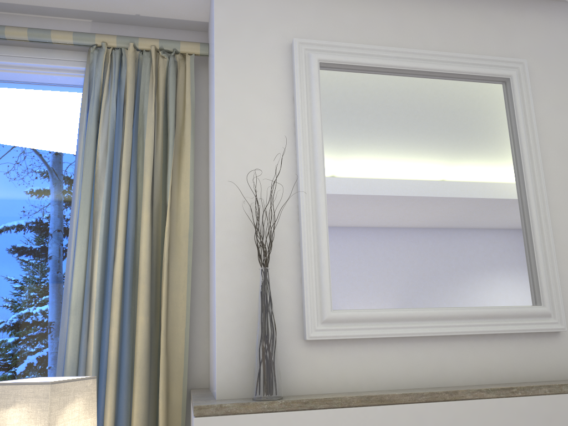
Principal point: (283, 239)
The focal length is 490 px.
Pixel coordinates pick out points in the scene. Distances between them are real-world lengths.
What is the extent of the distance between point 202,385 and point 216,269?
516mm

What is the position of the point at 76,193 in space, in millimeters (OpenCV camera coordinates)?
(-712, -157, 1689)

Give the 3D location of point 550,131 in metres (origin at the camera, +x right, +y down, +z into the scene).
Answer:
(0.93, -0.38, 1.72)

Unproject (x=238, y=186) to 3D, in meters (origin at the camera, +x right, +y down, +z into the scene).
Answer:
(-0.13, -0.16, 1.45)

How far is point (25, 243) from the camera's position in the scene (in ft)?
5.70

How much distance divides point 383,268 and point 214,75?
784 millimetres

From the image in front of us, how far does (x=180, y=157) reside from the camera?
5.81 ft

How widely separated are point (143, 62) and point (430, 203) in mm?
1143

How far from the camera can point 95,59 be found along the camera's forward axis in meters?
1.77

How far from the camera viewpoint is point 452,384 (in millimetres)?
1453

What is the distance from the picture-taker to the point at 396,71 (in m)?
1.62

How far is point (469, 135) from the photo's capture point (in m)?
1.64

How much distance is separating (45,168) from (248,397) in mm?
1146

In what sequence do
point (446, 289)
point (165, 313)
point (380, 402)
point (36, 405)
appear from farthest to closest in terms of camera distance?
point (165, 313) > point (446, 289) > point (380, 402) > point (36, 405)

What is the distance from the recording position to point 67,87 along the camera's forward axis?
1883 mm

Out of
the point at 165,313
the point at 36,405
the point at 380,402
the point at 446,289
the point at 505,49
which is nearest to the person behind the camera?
the point at 36,405

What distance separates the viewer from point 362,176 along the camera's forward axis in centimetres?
153

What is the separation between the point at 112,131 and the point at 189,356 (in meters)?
0.83

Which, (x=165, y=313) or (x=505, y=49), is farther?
(x=505, y=49)

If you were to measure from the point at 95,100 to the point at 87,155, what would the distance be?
205 mm

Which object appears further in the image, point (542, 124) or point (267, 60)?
point (542, 124)

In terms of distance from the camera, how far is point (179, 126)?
5.91 feet

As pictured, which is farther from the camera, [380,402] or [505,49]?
[505,49]
